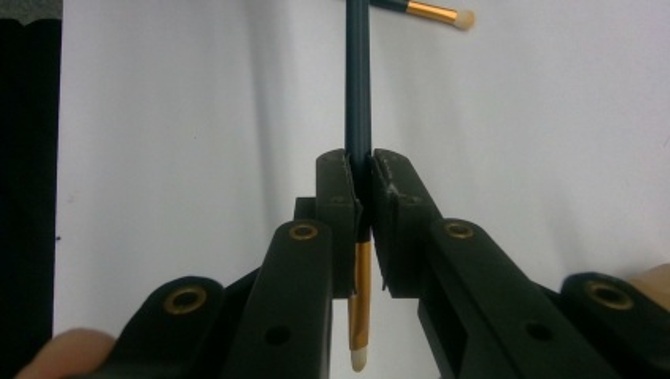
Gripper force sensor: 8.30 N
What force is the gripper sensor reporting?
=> The gripper force sensor reads 8.30 N.
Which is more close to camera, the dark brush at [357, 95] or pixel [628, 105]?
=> the dark brush at [357, 95]
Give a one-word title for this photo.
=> Brushes
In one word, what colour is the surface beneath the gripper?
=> White
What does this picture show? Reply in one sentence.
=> A black gripper holds a slim brush with a dark handle and a gold-coloured ferrule over a white surface, with another brush lying near the top.
